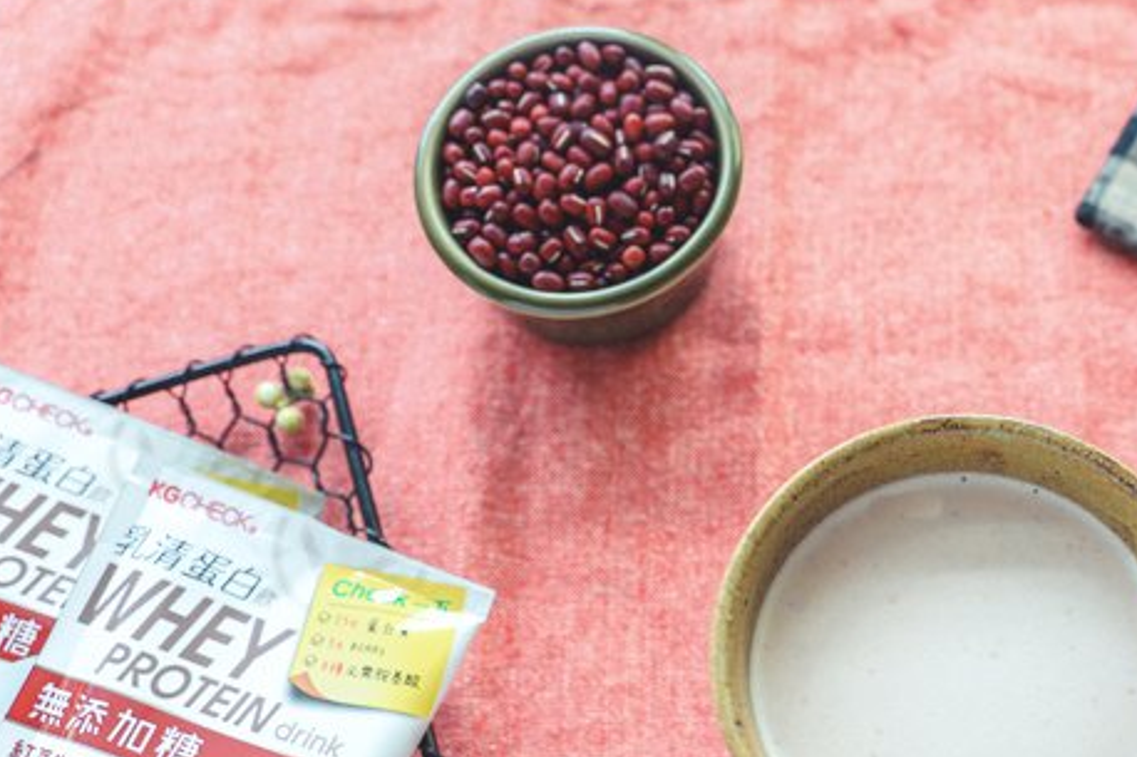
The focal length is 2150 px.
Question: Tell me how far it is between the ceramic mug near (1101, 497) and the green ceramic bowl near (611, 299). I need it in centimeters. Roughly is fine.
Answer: 12

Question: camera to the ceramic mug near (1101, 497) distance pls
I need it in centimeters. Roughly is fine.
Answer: 43

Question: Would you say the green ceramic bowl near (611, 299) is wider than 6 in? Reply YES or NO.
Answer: NO

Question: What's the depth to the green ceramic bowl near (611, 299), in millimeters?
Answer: 484

